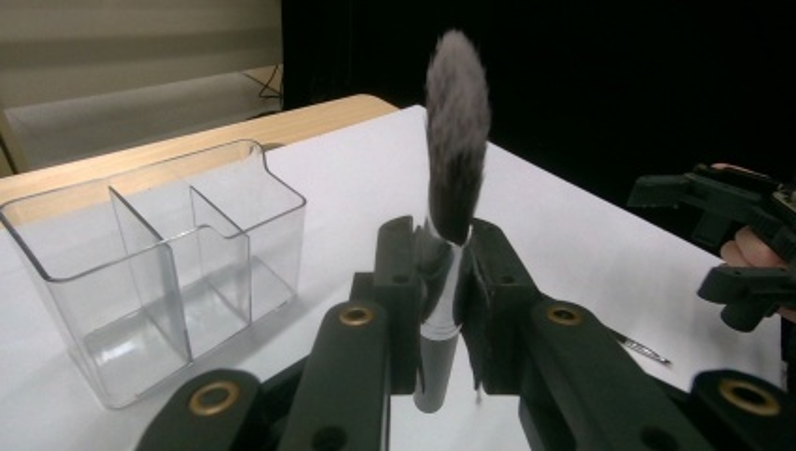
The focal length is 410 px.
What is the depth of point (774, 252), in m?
0.269
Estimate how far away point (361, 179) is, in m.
0.436
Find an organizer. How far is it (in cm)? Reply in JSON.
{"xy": [158, 247], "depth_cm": 17.8}
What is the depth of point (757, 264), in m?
0.278
